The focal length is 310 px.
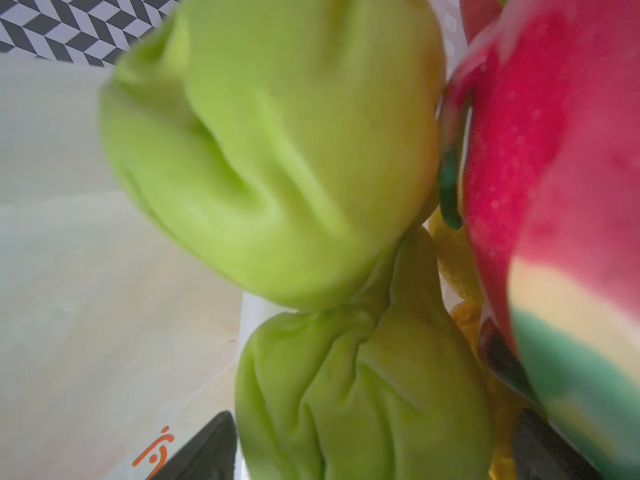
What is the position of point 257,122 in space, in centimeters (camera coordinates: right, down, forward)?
(-0.9, -1.6, 4.8)

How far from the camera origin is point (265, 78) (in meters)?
0.047

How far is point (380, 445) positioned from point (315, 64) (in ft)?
0.224

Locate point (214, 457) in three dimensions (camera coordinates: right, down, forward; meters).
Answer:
(-0.026, 0.052, 0.082)

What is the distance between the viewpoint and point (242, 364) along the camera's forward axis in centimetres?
8.3

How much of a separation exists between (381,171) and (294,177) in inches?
0.58

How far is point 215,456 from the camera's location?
8.2cm

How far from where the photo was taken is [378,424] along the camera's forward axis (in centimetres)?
6.4

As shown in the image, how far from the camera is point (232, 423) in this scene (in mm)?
89

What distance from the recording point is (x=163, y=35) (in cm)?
6.2

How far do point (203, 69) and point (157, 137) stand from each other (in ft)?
0.042

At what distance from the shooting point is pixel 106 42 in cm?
54.4

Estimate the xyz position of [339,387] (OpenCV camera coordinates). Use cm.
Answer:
(0.5, 3.0, 6.7)

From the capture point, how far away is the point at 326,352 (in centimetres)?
7.2

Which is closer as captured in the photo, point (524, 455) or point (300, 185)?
point (300, 185)

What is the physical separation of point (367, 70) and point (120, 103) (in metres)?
0.042

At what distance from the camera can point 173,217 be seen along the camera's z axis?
5.7cm

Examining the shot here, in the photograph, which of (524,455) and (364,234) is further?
(524,455)

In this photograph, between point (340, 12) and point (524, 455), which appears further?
point (524, 455)
